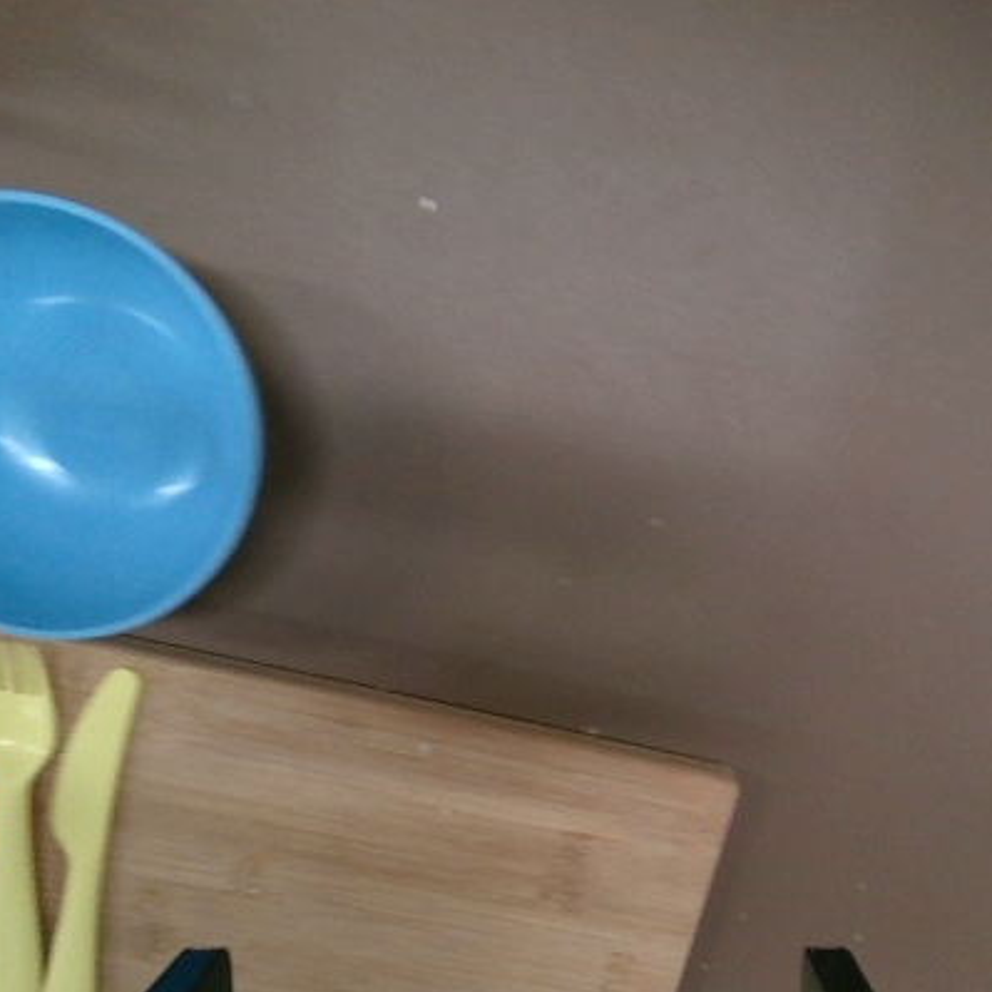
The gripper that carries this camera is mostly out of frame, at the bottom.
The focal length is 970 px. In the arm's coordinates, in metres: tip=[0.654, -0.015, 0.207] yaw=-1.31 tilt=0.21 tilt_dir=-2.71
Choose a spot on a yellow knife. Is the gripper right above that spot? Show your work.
Yellow knife: pixel (83, 858)
Going straight down, the gripper lands at: (531, 605)
Offset right in the image ~ -0.177 m
Offset up in the image ~ -0.089 m
Image right, in the arm's axes = (cos(yaw), sin(yaw)) = (cos(-1.31), sin(-1.31)) = (0.258, -0.966)
Image up, in the arm's axes = (-sin(yaw), cos(yaw)) = (0.966, 0.258)
Move = offset right * image right + offset up * image up = -0.177 * (0.258, -0.966) + (-0.089) * (0.966, 0.258) = (-0.132, 0.148) m
Target = tip + move = (0.654, -0.015) + (-0.132, 0.148) = (0.522, 0.133) m
Length of the move = sqrt((-0.132)**2 + 0.148**2) = 0.198 m
Lined up (within 0.02 m)? 0.198 >= 0.02, so no
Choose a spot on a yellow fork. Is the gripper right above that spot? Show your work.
Yellow fork: pixel (13, 819)
Going straight down, the gripper lands at: (531, 605)
Offset right in the image ~ -0.197 m
Offset up in the image ~ -0.068 m
Image right, in the arm's axes = (cos(yaw), sin(yaw)) = (cos(-1.31), sin(-1.31)) = (0.258, -0.966)
Image up, in the arm's axes = (-sin(yaw), cos(yaw)) = (0.966, 0.258)
Move = offset right * image right + offset up * image up = -0.197 * (0.258, -0.966) + (-0.068) * (0.966, 0.258) = (-0.117, 0.173) m
Target = tip + move = (0.654, -0.015) + (-0.117, 0.173) = (0.537, 0.158) m
Length of the move = sqrt((-0.117)**2 + 0.173**2) = 0.209 m
Lined up (within 0.02 m)? 0.209 >= 0.02, so no
